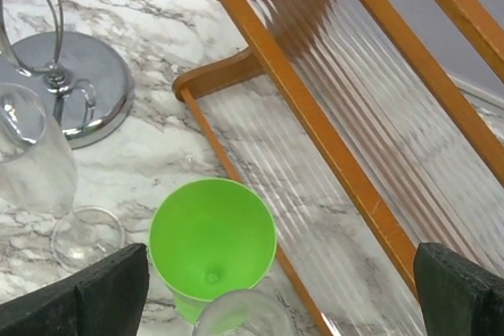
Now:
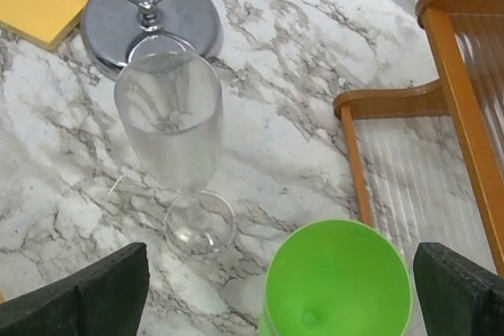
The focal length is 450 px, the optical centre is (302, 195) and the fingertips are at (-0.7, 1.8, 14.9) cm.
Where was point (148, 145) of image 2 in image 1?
out of view
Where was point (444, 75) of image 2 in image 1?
[249, 39]
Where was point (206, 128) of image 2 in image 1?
[47, 143]
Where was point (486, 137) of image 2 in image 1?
[303, 84]
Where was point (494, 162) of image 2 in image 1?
[317, 103]
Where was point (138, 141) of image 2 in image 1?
out of view
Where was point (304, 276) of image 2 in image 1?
[190, 242]
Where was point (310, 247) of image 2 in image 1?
[182, 216]
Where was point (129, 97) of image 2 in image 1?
out of view
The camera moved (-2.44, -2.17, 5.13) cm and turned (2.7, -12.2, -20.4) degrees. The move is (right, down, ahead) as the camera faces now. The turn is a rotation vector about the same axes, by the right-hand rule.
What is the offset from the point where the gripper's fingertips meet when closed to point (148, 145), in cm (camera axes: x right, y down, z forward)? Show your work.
Match in image 1: out of view, so can't triangulate
Estimated depth ≈ 23.0 cm
Right of the camera = (x - centre x) · depth / focal length = (148 - 302) · 23.0 / 450 = -7.9 cm
Down from the camera = (y - centre y) · depth / focal length = (145 - 195) · 23.0 / 450 = -2.6 cm
Offset = (right, down, depth) - fingertips = (-7.9, -2.6, 23.0) - (-0.7, 1.8, 14.9) = (-7.2, -4.4, 8.1) cm
Is that point where the fingertips would close? no
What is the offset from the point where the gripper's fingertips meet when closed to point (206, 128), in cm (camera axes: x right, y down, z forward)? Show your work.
Match in image 1: (47, 143)
Lens distortion: small
Without the rotation = (47, 143) rotated by (-2.7, 12.2, 20.4) degrees = (188, 106)
Shift in y = 106 - 128 = -22 px
Pixels from centre = 106 - 195 = -89 px
Depth = (focal length · move down - pixels from centre · move ahead) / shift = (450 · (-2.17) - (-89) · 5.13) / (-22) = (-976.5 - (-456.57)) / (-22) = -519.93 / (-22) = 23.6 cm
Right of the camera = (x - centre x) · depth / focal length = (206 - 302) · 23.6 / 450 = -5.0 cm
Down from the camera = (y - centre y) · depth / focal length = (128 - 195) · 23.6 / 450 = -3.5 cm
Offset = (right, down, depth) - fingertips = (-5.0, -3.5, 23.6) - (-0.7, 1.8, 14.9) = (-4.3, -5.3, 8.7) cm
Is that point where the fingertips would close? no
